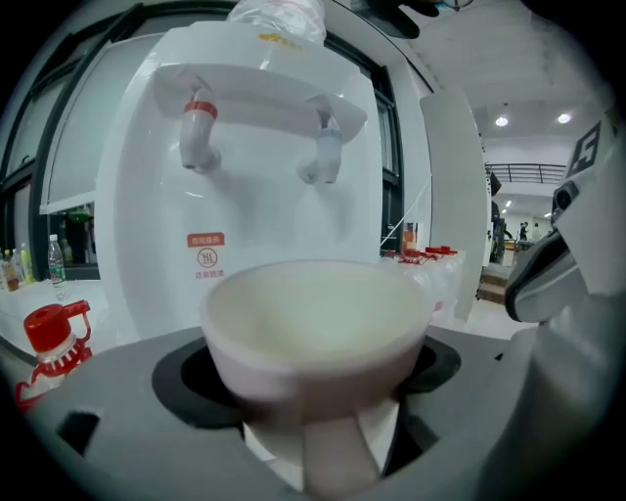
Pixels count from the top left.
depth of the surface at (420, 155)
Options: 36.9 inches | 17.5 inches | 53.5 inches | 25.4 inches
36.9 inches
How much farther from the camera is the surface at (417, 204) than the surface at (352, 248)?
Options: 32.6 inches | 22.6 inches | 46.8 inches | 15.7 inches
32.6 inches
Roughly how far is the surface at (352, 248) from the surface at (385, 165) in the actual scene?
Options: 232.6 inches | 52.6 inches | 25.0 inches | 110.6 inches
52.6 inches
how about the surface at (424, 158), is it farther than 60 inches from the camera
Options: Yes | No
No
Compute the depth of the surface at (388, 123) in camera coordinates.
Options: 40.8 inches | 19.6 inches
40.8 inches
